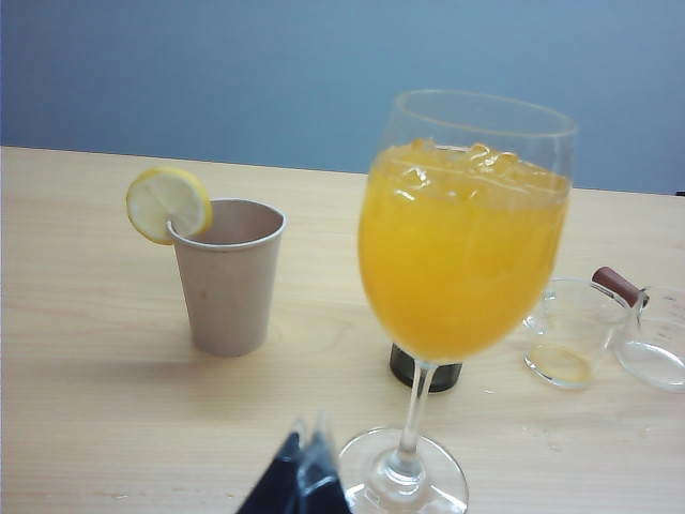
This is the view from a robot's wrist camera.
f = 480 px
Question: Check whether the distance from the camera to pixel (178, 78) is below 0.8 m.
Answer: No.

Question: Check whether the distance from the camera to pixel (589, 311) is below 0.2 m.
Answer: No.

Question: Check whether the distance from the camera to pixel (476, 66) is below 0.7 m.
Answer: No.

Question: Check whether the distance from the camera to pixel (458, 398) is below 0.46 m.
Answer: Yes.

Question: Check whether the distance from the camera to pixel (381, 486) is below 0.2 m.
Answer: No.

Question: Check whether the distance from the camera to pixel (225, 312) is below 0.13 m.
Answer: No.

